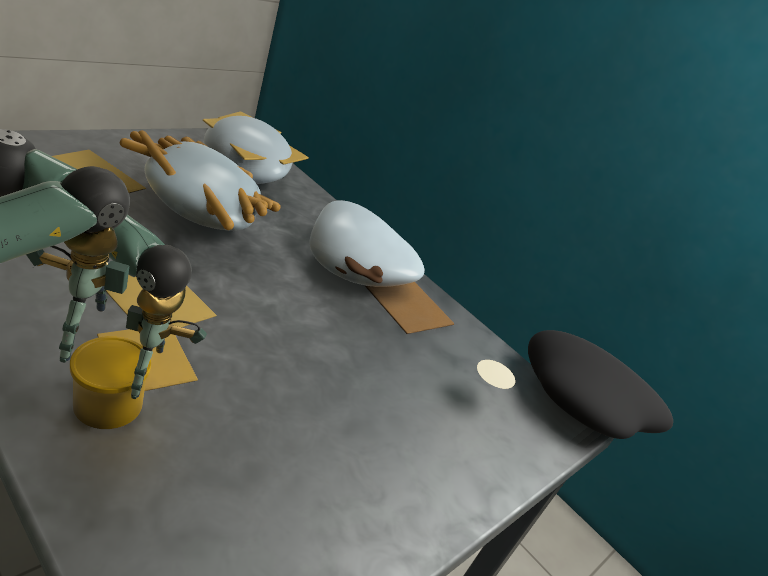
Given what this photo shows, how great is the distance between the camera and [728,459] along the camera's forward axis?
1679mm

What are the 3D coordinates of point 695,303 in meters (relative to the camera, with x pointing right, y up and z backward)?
(0.827, -0.041, -1.663)

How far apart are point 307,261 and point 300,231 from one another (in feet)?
0.418

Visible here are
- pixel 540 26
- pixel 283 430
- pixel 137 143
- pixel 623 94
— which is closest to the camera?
pixel 283 430

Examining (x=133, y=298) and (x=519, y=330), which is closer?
(x=133, y=298)

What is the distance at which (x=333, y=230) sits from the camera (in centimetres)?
135.6

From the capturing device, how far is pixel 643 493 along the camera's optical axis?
1871 millimetres

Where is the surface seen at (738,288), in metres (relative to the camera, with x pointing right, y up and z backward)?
(0.895, -0.001, -1.583)

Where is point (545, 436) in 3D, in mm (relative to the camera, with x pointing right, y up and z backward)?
(305, -280, -1182)

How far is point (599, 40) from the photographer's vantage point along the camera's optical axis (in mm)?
1711

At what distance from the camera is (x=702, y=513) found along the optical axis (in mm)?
1756

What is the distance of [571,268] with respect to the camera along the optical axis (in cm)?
189.8

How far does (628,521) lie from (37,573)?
1.612 meters

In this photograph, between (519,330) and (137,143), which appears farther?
(519,330)

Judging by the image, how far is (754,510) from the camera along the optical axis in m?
1.656

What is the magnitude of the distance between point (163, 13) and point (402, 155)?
103.3 centimetres

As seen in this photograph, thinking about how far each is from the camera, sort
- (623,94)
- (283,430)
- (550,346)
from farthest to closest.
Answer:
(623,94), (550,346), (283,430)

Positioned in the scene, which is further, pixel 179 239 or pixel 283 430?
pixel 179 239

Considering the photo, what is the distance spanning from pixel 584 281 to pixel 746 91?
64.7cm

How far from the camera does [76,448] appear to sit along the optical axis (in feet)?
2.795

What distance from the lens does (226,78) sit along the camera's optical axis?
2662 mm

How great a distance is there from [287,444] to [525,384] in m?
0.550

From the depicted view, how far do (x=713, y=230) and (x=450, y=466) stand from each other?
3.342ft
